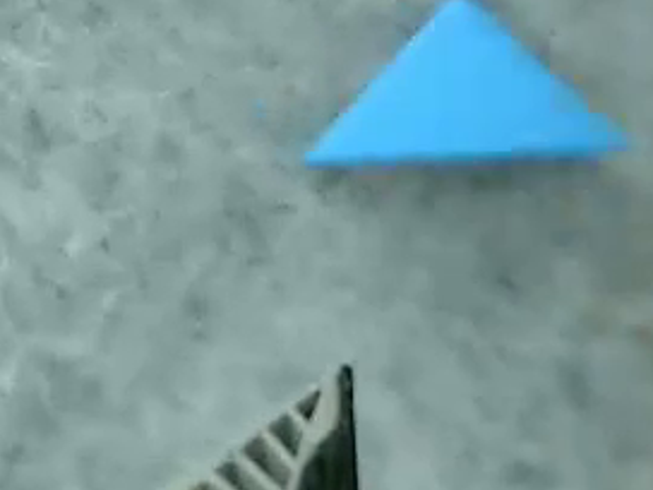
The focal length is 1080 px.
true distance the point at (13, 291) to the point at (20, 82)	3.1 cm
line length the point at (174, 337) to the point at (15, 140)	3.7 cm
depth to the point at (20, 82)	16.9 cm
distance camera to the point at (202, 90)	17.0 cm
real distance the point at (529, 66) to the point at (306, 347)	5.6 cm
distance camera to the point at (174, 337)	16.9 cm
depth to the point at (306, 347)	17.0 cm
